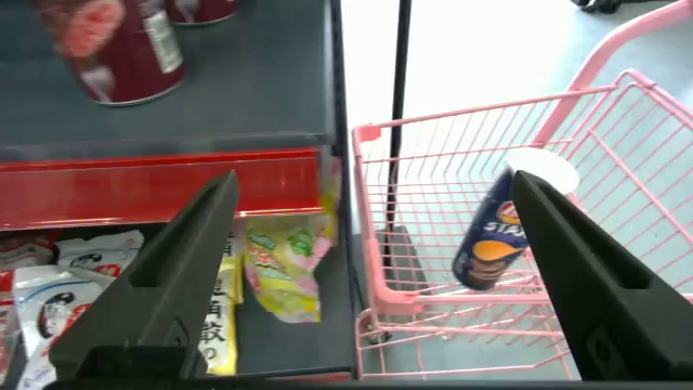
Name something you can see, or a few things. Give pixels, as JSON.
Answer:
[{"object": "cart", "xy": [455, 119]}]

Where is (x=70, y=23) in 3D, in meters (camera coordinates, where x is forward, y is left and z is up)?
(0.186, 0.145, 0.090)

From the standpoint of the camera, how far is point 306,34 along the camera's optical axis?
287 mm

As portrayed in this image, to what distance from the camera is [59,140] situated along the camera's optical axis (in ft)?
0.622

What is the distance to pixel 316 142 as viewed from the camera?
7.35 inches

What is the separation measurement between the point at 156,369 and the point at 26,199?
0.642 ft

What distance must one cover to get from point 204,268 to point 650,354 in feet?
0.330

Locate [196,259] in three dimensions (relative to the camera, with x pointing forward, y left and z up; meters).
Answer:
(0.093, 0.039, -0.017)

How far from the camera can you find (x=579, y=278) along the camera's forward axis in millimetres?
87

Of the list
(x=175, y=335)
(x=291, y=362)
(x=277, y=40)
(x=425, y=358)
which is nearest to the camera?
(x=175, y=335)

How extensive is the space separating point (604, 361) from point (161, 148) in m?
0.199

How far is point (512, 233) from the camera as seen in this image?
39.7 centimetres

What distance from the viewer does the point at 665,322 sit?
6.9 centimetres

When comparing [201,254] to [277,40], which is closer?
[201,254]

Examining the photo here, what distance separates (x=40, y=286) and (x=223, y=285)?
0.816 feet

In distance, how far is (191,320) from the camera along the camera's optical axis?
88mm

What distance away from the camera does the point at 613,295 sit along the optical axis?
0.246ft

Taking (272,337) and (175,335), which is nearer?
(175,335)
